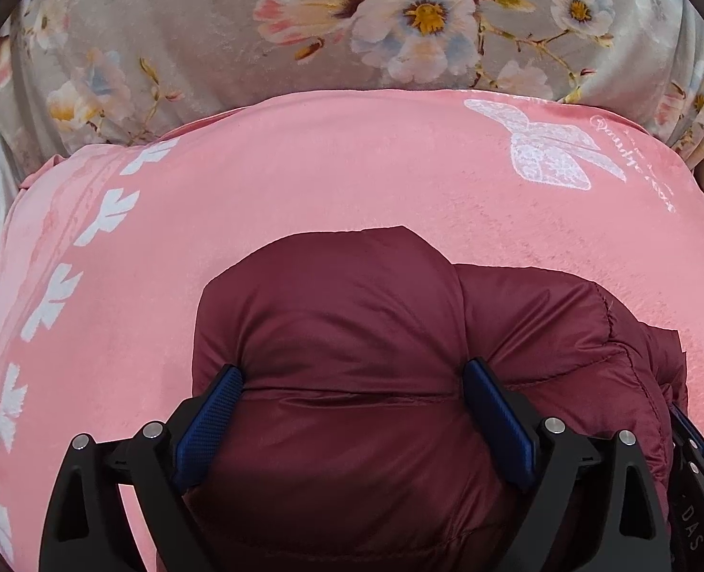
- I need the actual distance from the surface at column 571, row 387 to the pink blanket at column 305, row 168, not the on-screen one. No need to be exact.
- The distance is about 29 cm.
- Between the pink blanket at column 305, row 168 and the maroon puffer jacket at column 334, row 330, which is further from where the shot was taken?
- It's the pink blanket.
- I want to know how far the surface at column 526, row 341 is from the camera. No need to be exact.
- Looks like 10 cm.
- the depth at the surface at column 601, row 310? No need to be exact.
- About 9 cm.
- Between the surface at column 601, row 310 and the maroon puffer jacket at column 334, row 330, how far is it? No need to be exact.
- I get 11 cm.
- Checking: how far is the surface at column 558, row 405 from my camera right now? No need to be exact.
- Looks like 8 cm.
- what is distance of the surface at column 304, row 481 to the camera
No need to be exact.
- 7 cm or so.
- Checking: how far is the surface at column 282, row 495 from my camera right now? No need to be exact.
- It's about 7 cm away.
